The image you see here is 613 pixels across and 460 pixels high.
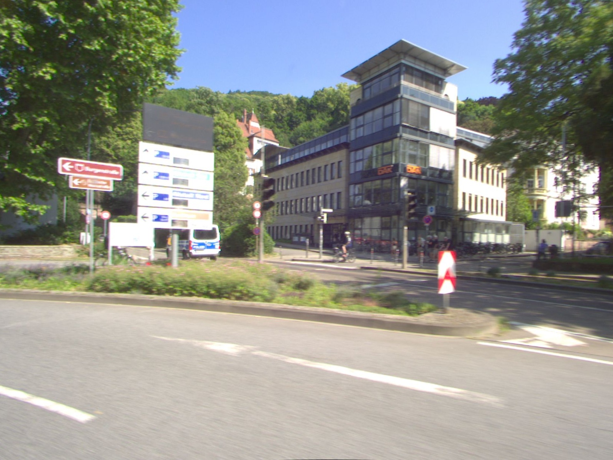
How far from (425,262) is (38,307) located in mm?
22111

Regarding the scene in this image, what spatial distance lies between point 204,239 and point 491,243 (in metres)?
28.7

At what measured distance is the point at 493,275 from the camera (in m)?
14.3

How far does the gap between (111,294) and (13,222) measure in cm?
2902

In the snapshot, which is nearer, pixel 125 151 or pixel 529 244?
pixel 529 244

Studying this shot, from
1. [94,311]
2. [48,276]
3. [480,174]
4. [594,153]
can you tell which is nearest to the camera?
[94,311]

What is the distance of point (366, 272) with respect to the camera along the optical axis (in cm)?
1734

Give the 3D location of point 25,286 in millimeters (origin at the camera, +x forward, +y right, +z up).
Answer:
(10064, -7209, -1400)

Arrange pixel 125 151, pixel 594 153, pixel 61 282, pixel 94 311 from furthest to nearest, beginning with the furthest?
pixel 125 151 → pixel 594 153 → pixel 61 282 → pixel 94 311

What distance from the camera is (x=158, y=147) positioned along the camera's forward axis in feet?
36.6

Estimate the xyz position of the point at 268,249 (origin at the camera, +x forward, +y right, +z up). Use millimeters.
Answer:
(30118, -2953, -1487)

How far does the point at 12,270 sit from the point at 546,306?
15.3 meters

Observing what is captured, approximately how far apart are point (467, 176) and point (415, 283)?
29.3 m

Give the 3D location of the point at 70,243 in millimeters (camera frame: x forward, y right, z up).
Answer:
(28781, -17404, -973)

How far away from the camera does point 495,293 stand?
1095 centimetres

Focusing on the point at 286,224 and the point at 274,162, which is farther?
the point at 274,162

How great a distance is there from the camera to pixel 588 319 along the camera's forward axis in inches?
285

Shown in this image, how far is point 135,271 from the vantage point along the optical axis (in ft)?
30.7

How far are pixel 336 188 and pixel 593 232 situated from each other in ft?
116

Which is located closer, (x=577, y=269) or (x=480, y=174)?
(x=577, y=269)

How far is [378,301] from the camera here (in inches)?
332

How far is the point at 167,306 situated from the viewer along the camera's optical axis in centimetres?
841

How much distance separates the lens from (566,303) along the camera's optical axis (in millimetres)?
9211
